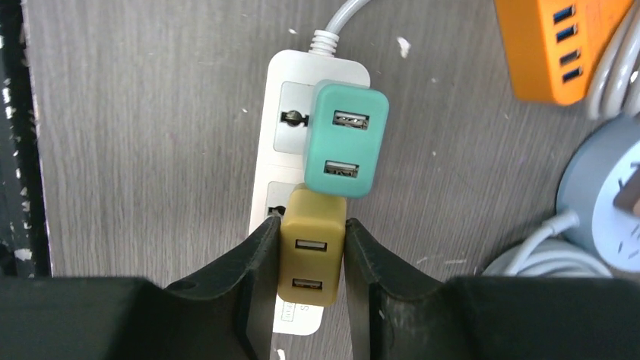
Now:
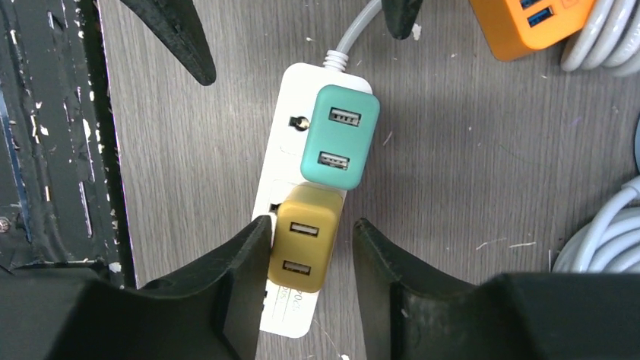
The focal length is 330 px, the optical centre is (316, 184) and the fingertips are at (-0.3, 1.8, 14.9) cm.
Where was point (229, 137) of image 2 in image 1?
[185, 124]
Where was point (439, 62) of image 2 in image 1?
[420, 84]
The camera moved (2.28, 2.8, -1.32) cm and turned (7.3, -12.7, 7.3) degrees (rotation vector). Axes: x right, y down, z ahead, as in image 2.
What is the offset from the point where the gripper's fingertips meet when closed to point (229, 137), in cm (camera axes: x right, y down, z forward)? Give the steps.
Same point in image 1: (185, 124)
Lens distortion: small
With the camera's turn undone = (185, 124) rotated by (-7.3, 12.7, -7.3) degrees = (262, 180)
Disparity in y = 180 − 137 = 43 px
Pixels from centre = 180 − 184 = -4 px
Depth = (focal length × move down − pixels from centre × move ahead) / disparity = (330 × 2.8 − (-4) × (-1.32)) / 43 = (924 − 5.28) / 43 = 918.72 / 43 = 21.4 cm
Right of the camera = (x − centre x) × depth / focal length = (229 − 316) × 21.4 / 330 = -5.6 cm
Down from the camera = (y − centre y) × depth / focal length = (137 − 184) × 21.4 / 330 = -3.0 cm
From the fingertips = (right, down, depth) − fingertips = (-5.6, -3.0, 21.4) − (-0.3, 1.8, 14.9) = (-5.3, -4.8, 6.5) cm
Is that point where the fingertips would close? no
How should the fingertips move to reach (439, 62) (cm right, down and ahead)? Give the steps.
Same point in image 1: (420, 84)
Lens distortion: small
With the camera's turn undone = (420, 84) rotated by (-7.3, 12.7, -7.3) degrees = (490, 103)
Disparity in x = 490 − 439 = 51 px
Pixels from centre = 490 − 316 = 174 px
Depth = (focal length × move right − pixels from centre × move ahead) / disparity = (330 × 2.28 − 174 × (-1.32)) / 51 = (752.4 − (-229.68)) / 51 = 982.08 / 51 = 19.3 cm
Right of the camera = (x − centre x) × depth / focal length = (439 − 316) × 19.3 / 330 = 7.2 cm
Down from the camera = (y − centre y) × depth / focal length = (62 − 184) × 19.3 / 330 = -7.1 cm
From the fingertips = (right, down, depth) − fingertips = (7.2, -7.1, 19.3) − (-0.3, 1.8, 14.9) = (7.5, -8.9, 4.4) cm
Is that point where the fingertips would close? no
